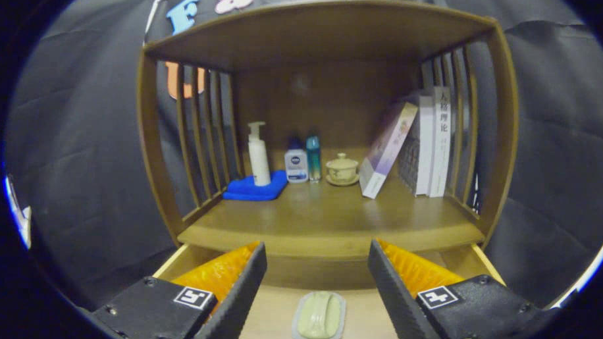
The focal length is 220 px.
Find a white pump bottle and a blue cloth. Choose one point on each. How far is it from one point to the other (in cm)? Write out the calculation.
White pump bottle: at (255, 142), depth ≈ 53.9 cm
Blue cloth: at (243, 191), depth ≈ 50.4 cm
Offset across the image ≈ 14.4 cm
Depth offset = 53.9 - 50.4 = 3.5 cm
Straight-line distance = sqrt(offset across the image^2 + depth offset^2) = sqrt(14.4^2 + 3.5^2) = 14.8 cm
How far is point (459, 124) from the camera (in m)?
0.352
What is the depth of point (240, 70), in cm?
53.6
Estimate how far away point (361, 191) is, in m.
0.519
